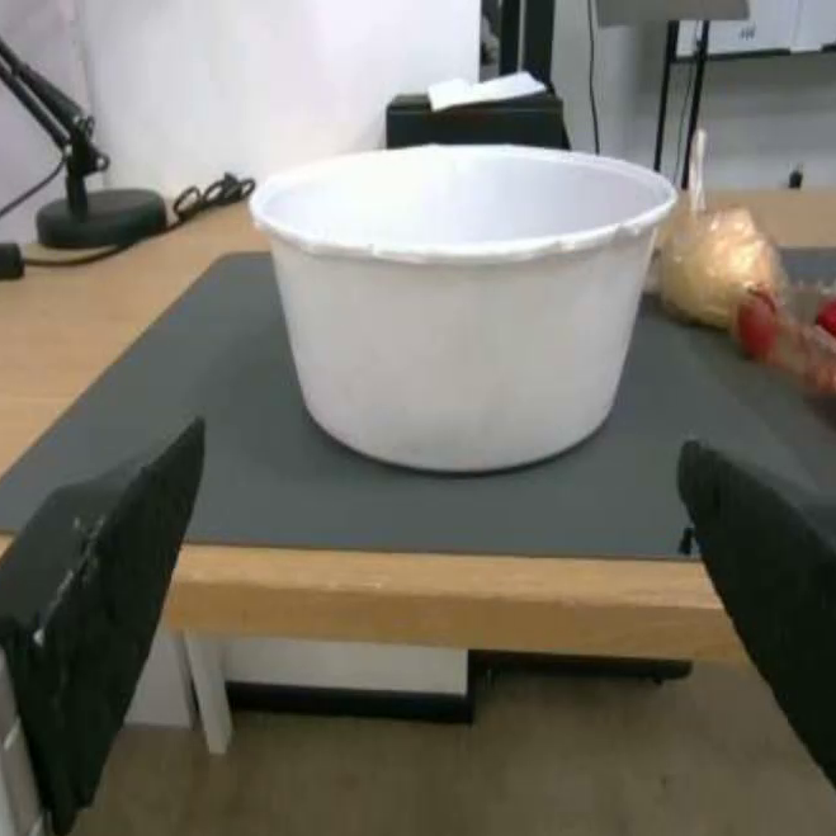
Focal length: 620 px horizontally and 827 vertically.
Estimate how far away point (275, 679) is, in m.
1.250
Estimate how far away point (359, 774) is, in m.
1.196
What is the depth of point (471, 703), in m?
1.252
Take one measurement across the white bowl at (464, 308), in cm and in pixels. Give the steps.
Actual size: about 18.0 cm
Edges: (283, 308), (636, 308)
Apparent size = 636 - 283 = 353 px
